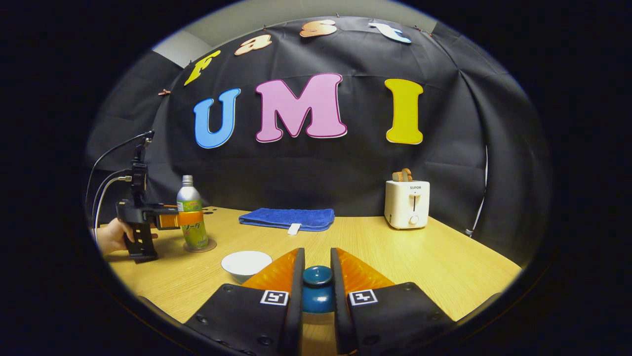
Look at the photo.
[request] How far does the camera sit from the toaster at <407, 203>? [cm] No need to be exact.
[reply] About 42 cm
[request] Is the blue lid at <317, 283> or the teacup at <246, 262> the nearer one?
[reply] The blue lid
[request] distance camera pixel <360, 207>
[cm] No need to be exact.
[reply] About 67 cm
[request] How far away does pixel <363, 178> sit from the point where this was shot? [cm] No need to be exact.
[reply] About 63 cm
[request] Distance between the blue lid at <317, 283> and pixel <200, 268> please
[cm] No need to be exact.
[reply] About 30 cm
